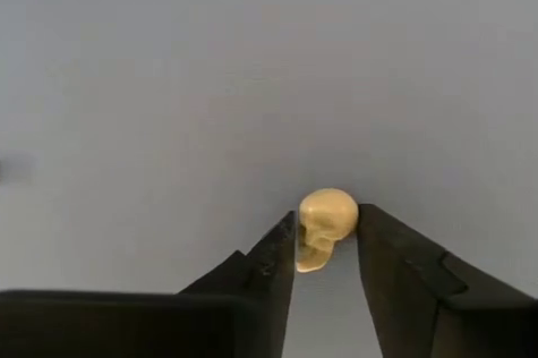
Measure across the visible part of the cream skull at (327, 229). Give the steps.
True size ≈ 2.2 cm
Edge pixels: (326, 263), (329, 188)
Size in the image = √((329 − 326)² + (263 − 188)²) = 75 px
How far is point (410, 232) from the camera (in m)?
0.08
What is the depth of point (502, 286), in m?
0.06
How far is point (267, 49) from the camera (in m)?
0.11
